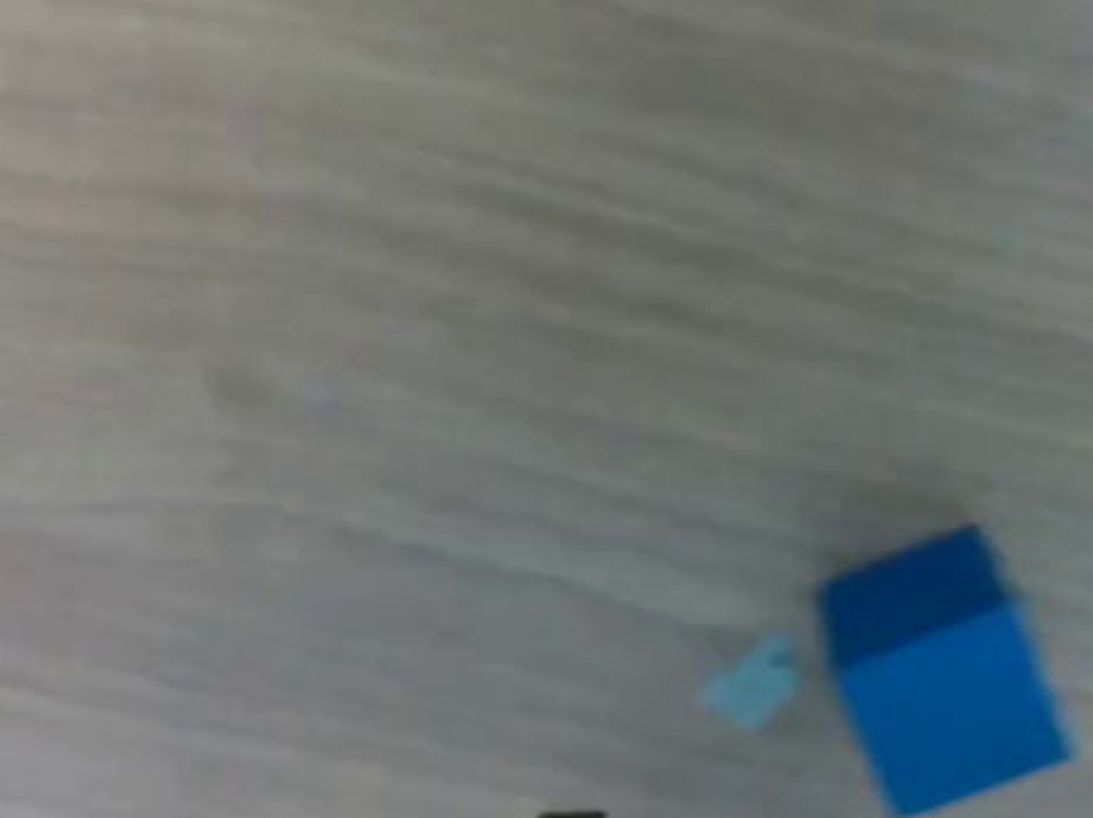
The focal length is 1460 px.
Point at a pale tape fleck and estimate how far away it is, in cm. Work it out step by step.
Pixel: (749, 682)
Edge pixels: (723, 718), (793, 648)
Size in the image = sqrt((793 - 723)^2 + (718 - 648)^2) = 99 px
Actual size ≈ 1.5 cm
Distance from the camera = focal length * actual size / size in the image = 1460 * 1.5 / 99 = 22.1 cm
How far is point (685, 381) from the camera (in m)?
0.206
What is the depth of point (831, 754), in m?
0.224
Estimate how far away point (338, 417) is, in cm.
20.7
